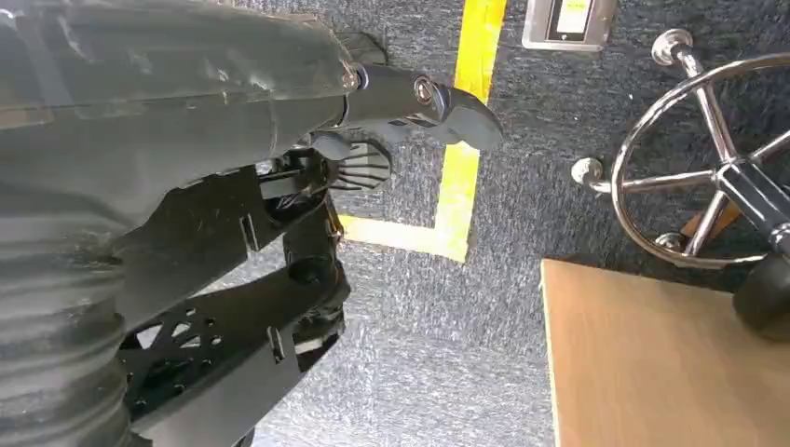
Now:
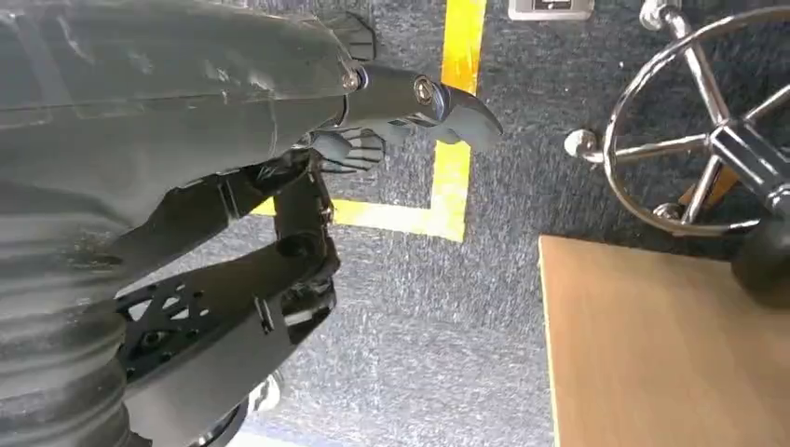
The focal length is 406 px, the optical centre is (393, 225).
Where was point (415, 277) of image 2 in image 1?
[415, 294]
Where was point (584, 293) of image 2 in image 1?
[586, 321]
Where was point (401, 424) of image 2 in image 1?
[393, 438]
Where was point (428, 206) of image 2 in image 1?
[431, 225]
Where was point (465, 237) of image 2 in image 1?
[467, 257]
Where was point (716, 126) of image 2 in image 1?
[724, 163]
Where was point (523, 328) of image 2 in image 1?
[520, 348]
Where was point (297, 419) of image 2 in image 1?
[288, 430]
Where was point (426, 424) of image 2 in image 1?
[418, 439]
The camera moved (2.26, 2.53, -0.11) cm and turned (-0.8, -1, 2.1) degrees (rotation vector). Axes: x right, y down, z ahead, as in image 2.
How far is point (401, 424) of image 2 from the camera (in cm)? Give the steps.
Match in image 1: (393, 438)
Lens distortion: small
Corrected for the turn = (393, 438) rotated by (0.8, 1, -2.1) degrees = (408, 431)
Disparity in x = 408 - 401 = 7 px, too small to triangulate
Depth by eye ~ 136.1 cm
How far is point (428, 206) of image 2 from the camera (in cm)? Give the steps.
Match in image 1: (431, 225)
Lens distortion: small
Corrected for the turn = (431, 225) rotated by (0.8, 1, -2.1) degrees = (438, 218)
Disparity in y = 218 - 206 = 12 px
Pixels from centre = 218 - 225 = -7 px
Depth = (focal length * move down - pixels from centre * move ahead) / disparity = (406 * 2.53 - (-7) * (-0.11)) / 12 = (1027.18 - 0.77) / 12 = 1026.41 / 12 = 85.5 cm
